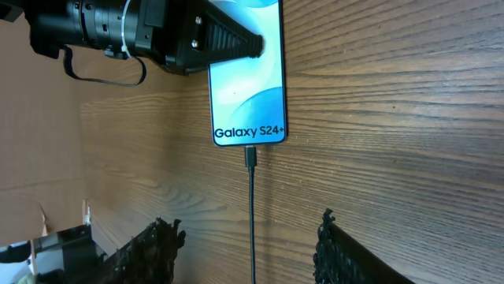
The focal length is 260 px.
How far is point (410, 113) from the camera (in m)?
0.193
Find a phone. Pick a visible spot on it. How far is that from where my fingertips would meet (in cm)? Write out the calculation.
Where the fingertips would meet: pixel (249, 234), depth: about 9.5 cm
Phone: pixel (246, 79), depth: about 27.0 cm
Ahead = object depth - fingertip depth = 27.0 - 9.5 = 17.5 cm
Right of the fingertips: about -0.4 cm
Down from the fingertips: about -10.0 cm
Total distance = sqrt(ahead^2 + right^2 + down^2) = sqrt(17.5^2 + (-0.4)^2 + (-10.0)^2) = 20.2 cm
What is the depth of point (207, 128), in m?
0.357
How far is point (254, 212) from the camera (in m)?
0.311
